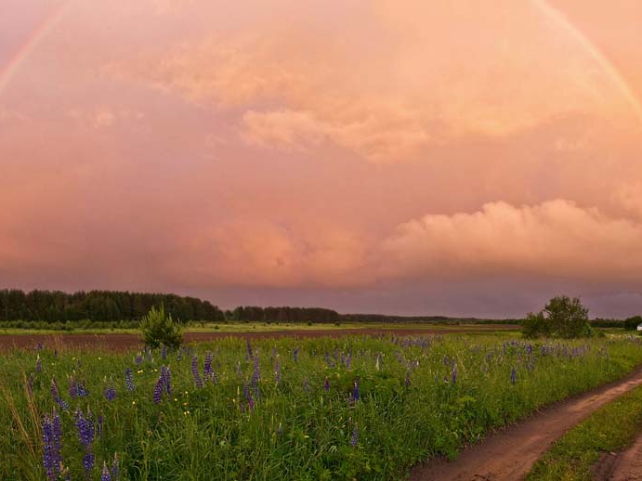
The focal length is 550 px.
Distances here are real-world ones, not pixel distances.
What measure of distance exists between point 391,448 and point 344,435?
1054 millimetres

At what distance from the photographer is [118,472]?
5944 mm

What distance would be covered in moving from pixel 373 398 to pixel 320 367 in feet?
10.7

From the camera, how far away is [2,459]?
23.5 feet

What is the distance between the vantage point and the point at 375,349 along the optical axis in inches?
1139

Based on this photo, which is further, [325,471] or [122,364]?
[122,364]

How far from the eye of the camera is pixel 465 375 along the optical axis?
47.9 feet

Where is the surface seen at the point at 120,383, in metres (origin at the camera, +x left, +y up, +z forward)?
(4.43, -3.16, 11.77)

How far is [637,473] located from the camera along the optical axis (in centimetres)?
967

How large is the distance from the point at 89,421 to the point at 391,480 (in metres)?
4.62

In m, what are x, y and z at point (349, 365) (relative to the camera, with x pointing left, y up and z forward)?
(-0.67, -3.13, 13.91)

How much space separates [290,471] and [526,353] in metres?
19.0

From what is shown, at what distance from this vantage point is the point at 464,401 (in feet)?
40.0

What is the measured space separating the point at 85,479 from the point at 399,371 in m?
8.70

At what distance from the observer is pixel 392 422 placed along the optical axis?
33.1 feet

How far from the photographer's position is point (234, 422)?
8285 millimetres

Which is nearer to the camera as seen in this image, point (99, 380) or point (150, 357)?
point (99, 380)

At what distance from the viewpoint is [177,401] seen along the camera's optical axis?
8913 mm

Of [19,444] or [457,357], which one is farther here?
[457,357]

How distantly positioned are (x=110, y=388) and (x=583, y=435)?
9.37 m

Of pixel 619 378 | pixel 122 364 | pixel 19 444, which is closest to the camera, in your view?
pixel 19 444

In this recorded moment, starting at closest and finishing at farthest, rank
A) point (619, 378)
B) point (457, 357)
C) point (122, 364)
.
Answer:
point (122, 364)
point (457, 357)
point (619, 378)

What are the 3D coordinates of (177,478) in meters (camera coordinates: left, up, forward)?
(1.85, -3.08, 6.96)
